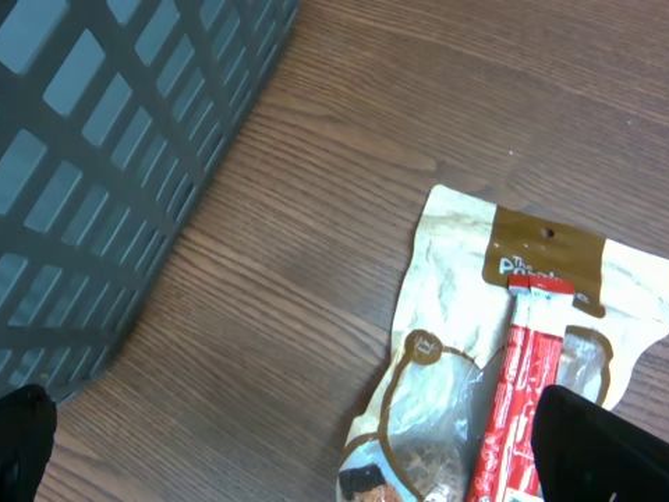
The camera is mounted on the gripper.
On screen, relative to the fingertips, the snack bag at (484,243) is higher.
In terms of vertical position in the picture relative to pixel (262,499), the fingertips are further up.
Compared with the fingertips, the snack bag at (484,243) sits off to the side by 12.8 cm right.
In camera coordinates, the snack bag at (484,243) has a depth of 29.1 cm.
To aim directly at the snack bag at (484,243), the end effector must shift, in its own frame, down.
